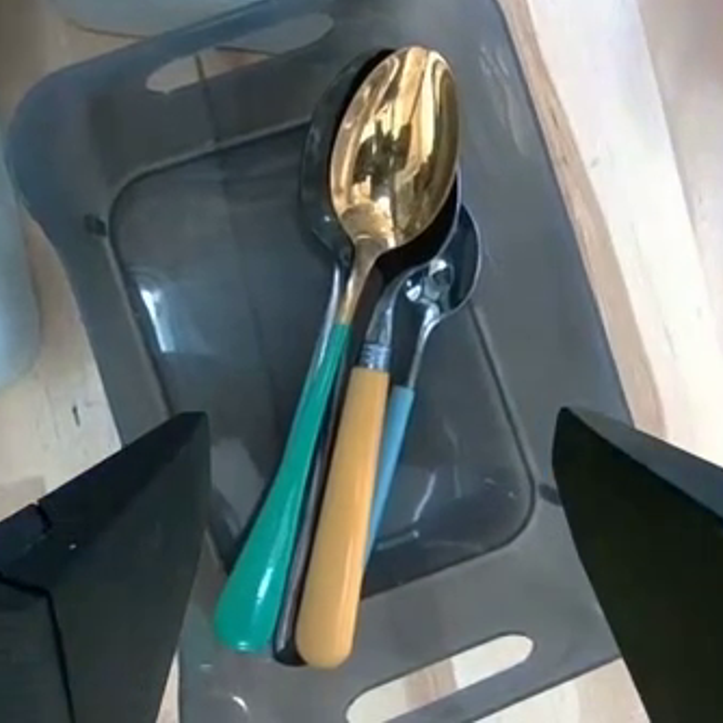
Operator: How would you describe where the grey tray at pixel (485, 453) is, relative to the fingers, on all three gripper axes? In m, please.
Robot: Right 0.048 m, down 0.081 m, forward 0.138 m.
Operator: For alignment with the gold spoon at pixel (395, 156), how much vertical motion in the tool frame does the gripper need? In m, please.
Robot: Up 0.029 m.
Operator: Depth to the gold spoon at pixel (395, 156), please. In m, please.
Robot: 0.225 m.
